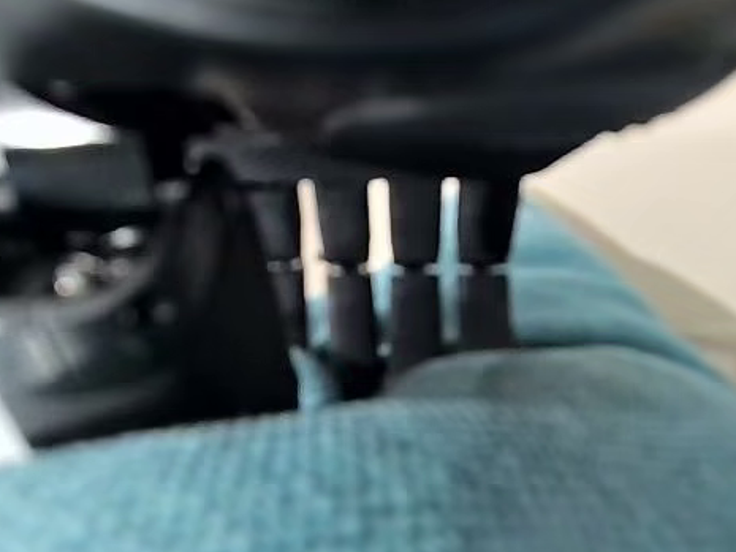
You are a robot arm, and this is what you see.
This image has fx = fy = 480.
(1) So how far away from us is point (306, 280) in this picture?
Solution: 0.139 meters
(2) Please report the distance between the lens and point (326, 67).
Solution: 0.053 meters
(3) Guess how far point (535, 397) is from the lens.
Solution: 0.083 meters
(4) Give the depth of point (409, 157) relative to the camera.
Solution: 0.071 meters
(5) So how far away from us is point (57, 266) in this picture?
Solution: 0.069 meters
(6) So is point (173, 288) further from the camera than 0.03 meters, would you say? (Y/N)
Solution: Y
